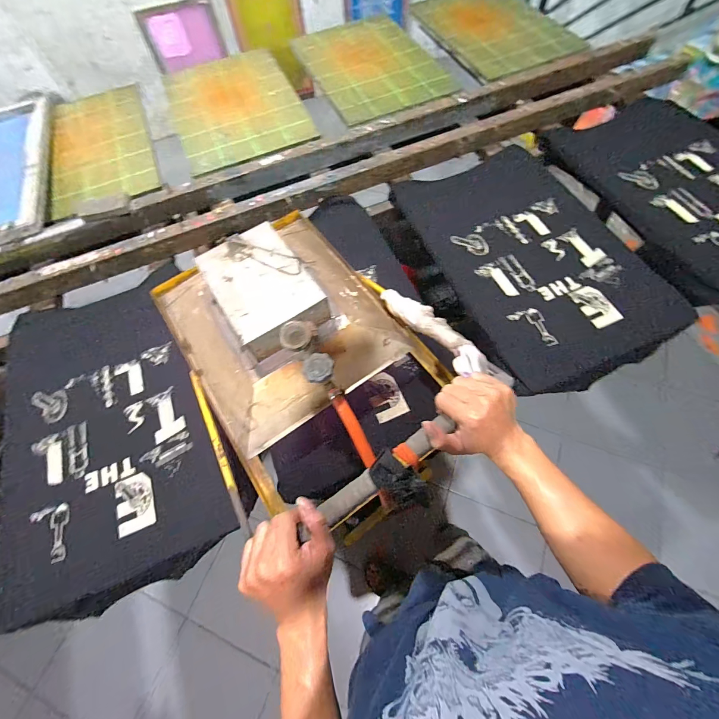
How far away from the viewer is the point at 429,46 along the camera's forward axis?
119.4cm

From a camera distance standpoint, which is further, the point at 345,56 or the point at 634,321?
the point at 345,56

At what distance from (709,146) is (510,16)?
2.924ft

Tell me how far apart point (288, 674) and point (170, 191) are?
1019 mm

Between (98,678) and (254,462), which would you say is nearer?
(254,462)

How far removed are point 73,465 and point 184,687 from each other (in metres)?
1.165

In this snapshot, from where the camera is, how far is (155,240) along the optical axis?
2.711ft

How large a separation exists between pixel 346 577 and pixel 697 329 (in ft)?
6.088

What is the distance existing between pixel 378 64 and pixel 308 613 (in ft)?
5.005

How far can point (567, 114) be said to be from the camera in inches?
39.85

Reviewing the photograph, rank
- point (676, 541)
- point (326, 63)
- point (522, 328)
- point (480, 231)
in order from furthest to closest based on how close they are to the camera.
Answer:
1. point (676, 541)
2. point (326, 63)
3. point (480, 231)
4. point (522, 328)

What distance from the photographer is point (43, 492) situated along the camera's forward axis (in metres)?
0.615

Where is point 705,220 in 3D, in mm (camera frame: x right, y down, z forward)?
(806, -324, 786)

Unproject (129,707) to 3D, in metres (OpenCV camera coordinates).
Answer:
(-0.905, 1.371, 1.328)

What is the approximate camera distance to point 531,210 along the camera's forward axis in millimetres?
834

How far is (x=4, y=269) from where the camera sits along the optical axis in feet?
2.728

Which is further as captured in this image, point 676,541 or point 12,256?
point 676,541

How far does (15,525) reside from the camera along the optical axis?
0.589 m

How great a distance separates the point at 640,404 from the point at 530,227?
134.3cm

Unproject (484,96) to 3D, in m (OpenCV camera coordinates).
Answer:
(0.368, -0.777, 0.998)

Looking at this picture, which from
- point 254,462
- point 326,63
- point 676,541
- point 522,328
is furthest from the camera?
point 676,541

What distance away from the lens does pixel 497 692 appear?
0.787 ft

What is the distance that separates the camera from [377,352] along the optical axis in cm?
61.3
